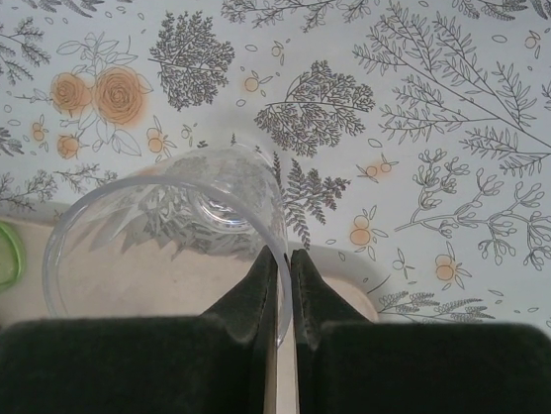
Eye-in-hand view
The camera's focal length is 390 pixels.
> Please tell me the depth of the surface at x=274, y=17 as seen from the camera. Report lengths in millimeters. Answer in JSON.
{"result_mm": 243}
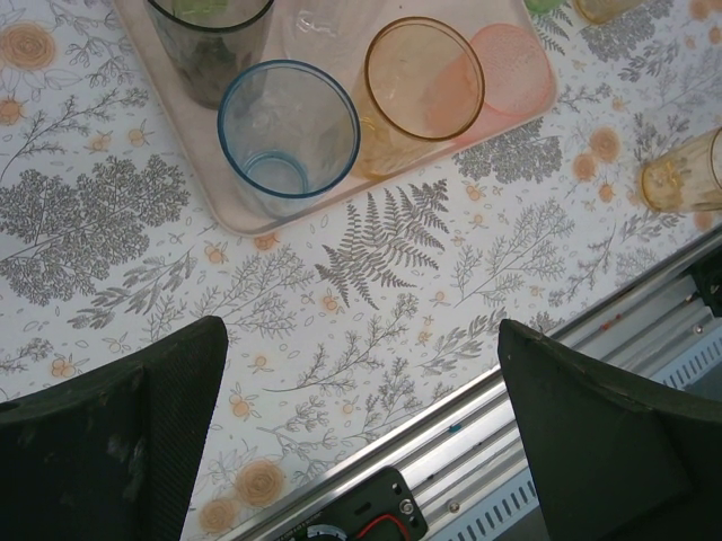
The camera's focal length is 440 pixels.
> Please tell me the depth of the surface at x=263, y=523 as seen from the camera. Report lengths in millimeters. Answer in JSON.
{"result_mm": 373}
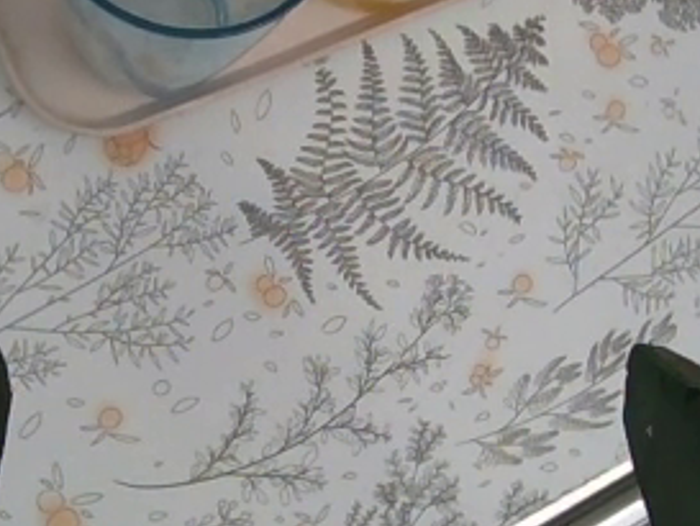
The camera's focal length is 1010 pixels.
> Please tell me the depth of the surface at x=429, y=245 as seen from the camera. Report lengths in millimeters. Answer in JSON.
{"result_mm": 419}
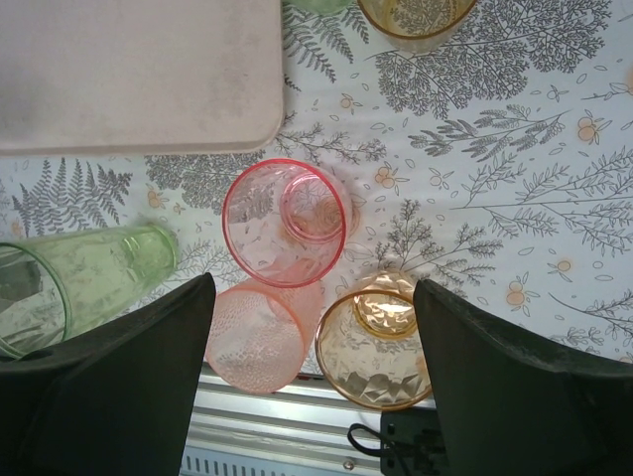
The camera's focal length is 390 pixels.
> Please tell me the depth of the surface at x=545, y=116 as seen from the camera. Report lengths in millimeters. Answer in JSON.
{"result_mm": 277}
